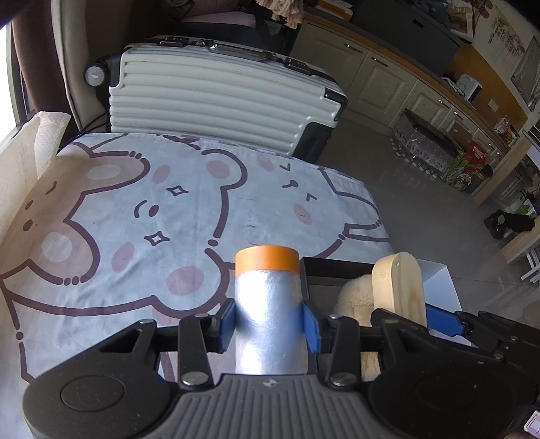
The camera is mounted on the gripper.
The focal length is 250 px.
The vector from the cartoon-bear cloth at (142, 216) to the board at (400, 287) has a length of 355 mm.
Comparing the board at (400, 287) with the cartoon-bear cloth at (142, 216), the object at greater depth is the cartoon-bear cloth.
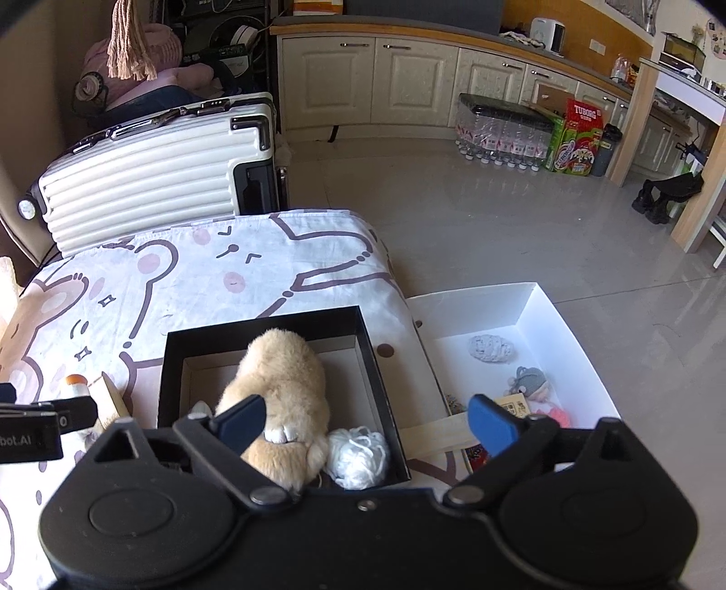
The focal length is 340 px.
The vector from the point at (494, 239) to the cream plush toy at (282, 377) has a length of 776 mm.
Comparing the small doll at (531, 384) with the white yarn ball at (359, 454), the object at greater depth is the small doll.
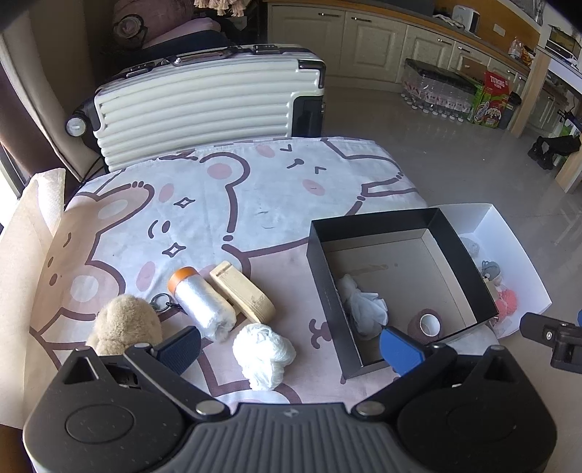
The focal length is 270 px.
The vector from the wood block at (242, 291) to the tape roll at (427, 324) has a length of 231 mm.
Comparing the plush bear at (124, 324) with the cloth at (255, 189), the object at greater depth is the cloth.
